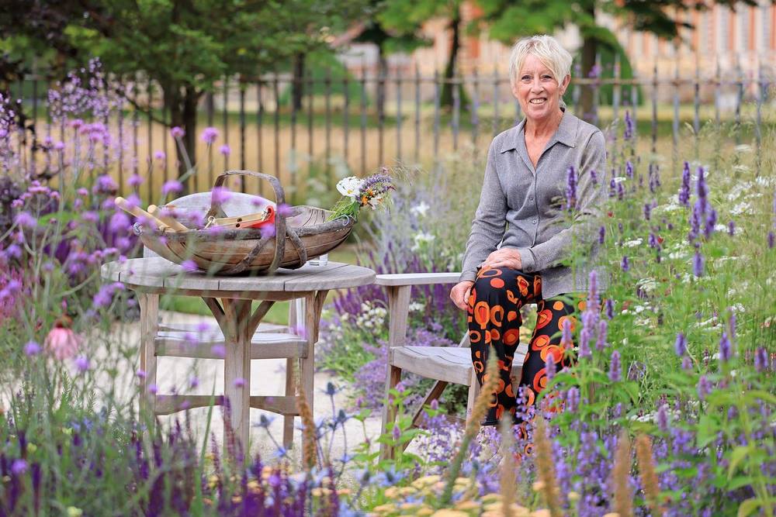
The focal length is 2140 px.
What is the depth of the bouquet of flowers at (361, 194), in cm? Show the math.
Edges: (328, 218), (387, 169)
Actual size ~ 24.7 cm
Apparent size = sqrt((387 - 328)**2 + (218 - 169)**2) = 77 px
Depth = focal length * actual size / apparent size = 2140 * 24.7 / 77 = 686.5 cm
